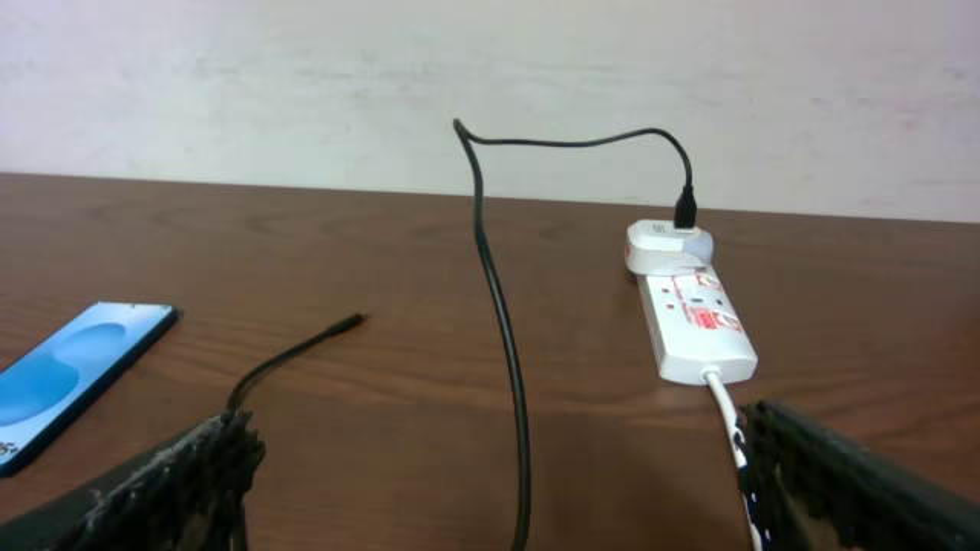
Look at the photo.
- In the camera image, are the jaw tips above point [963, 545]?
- Yes.
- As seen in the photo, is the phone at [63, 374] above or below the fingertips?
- The phone at [63, 374] appears above the fingertips in the photo.
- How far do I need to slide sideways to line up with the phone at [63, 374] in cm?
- Just about 28.8 centimetres left.
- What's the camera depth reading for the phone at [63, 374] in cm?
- About 33.4 centimetres from the camera.
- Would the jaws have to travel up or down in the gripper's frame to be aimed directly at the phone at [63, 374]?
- The gripper should go down.
